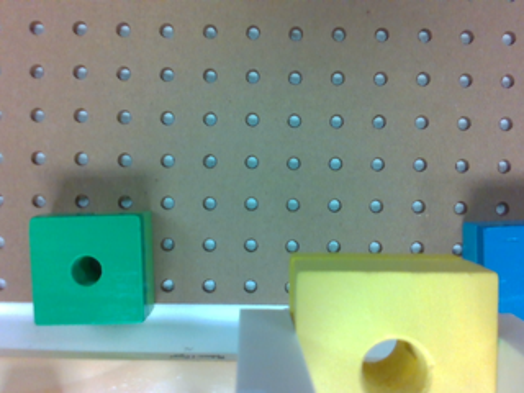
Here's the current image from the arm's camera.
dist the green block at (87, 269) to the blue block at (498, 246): 23.0 centimeters.
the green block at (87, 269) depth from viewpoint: 28.8 centimeters.
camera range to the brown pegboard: 30.0 centimeters.
